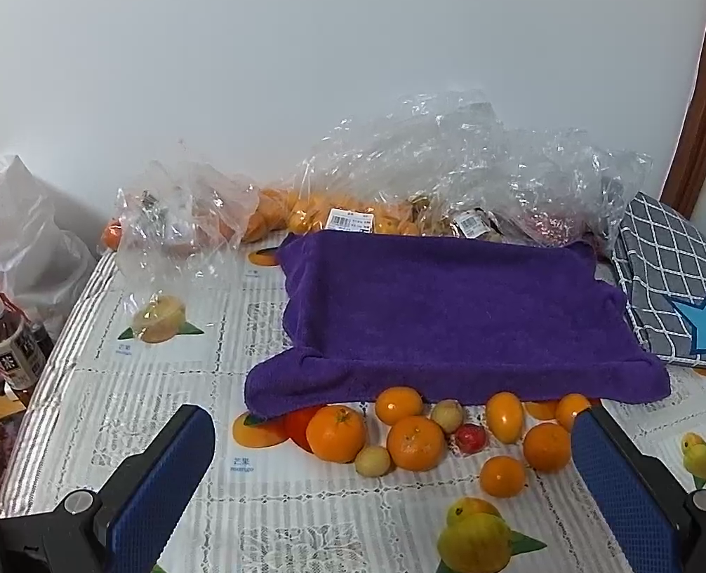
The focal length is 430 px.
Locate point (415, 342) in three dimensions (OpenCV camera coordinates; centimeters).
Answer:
(5.8, 5.3, 40.4)

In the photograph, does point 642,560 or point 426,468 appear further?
point 426,468

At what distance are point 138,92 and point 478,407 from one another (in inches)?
22.74

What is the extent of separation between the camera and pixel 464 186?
55.8 centimetres

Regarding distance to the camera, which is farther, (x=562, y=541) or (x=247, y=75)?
(x=247, y=75)

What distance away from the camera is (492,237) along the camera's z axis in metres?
0.544

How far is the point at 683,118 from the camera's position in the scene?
1.961 ft

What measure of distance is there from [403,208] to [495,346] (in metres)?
0.235

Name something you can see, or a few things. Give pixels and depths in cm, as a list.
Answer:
- blue star (691, 312): 43.5 cm
- purple towel-lined tray (444, 318): 43.4 cm

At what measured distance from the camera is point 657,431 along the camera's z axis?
314mm

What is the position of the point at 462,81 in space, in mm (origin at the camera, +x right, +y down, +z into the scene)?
(152, -294, 555)

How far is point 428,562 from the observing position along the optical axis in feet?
0.770

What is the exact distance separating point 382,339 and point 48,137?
23.08 inches

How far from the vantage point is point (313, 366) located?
328 millimetres

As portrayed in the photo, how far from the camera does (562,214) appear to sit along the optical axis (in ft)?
1.749

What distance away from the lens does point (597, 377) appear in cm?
34.1

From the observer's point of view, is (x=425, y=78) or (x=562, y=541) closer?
(x=562, y=541)

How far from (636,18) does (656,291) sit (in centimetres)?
45.5
